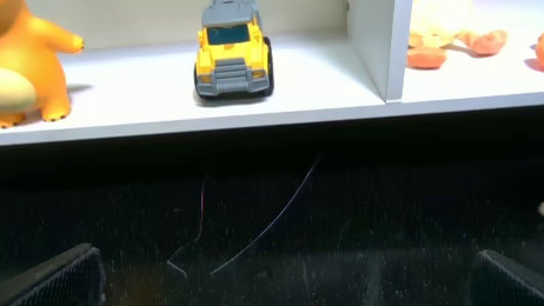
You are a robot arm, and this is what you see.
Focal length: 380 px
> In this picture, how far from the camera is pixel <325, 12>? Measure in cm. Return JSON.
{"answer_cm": 44.4}
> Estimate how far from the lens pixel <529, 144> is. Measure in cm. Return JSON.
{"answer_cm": 39.9}
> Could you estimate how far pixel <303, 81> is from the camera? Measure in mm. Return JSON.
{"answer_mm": 342}
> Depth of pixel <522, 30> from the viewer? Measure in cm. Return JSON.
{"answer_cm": 40.8}
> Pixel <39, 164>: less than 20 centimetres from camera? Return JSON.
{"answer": false}
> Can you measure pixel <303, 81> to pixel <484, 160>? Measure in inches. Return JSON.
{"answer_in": 7.9}
